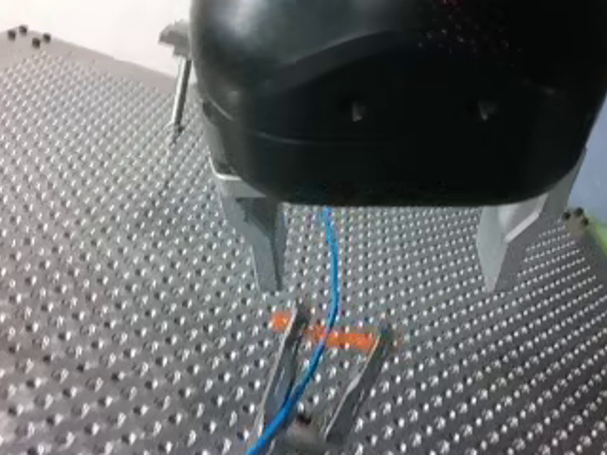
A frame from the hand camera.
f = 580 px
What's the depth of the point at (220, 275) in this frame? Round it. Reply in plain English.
In camera coordinates, the point at (220, 275) has a depth of 46cm.

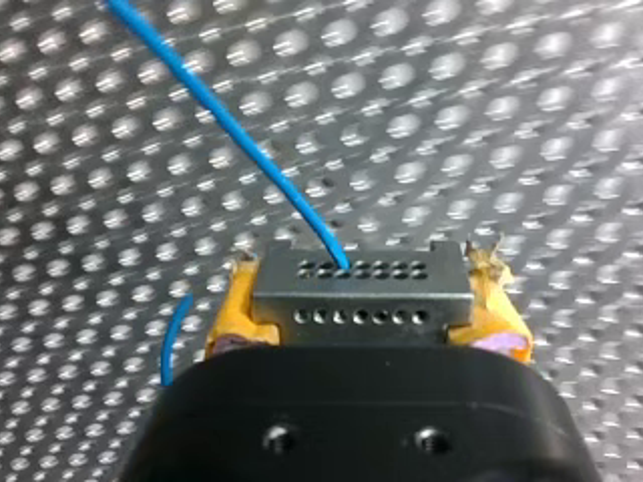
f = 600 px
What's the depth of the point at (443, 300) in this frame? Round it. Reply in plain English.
In camera coordinates, the point at (443, 300) has a depth of 12cm.

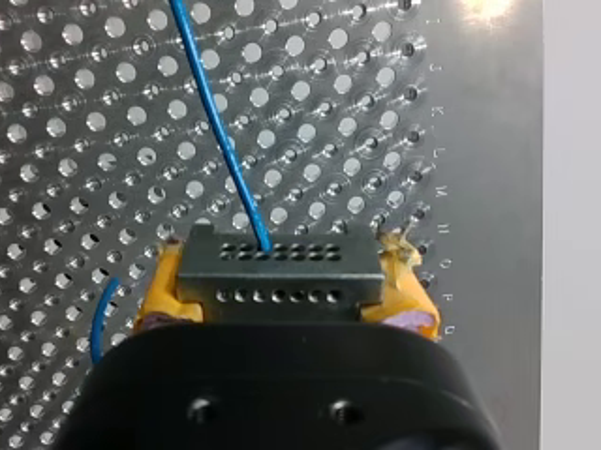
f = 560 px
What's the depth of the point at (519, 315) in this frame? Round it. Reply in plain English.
In camera coordinates, the point at (519, 315) has a depth of 31cm.

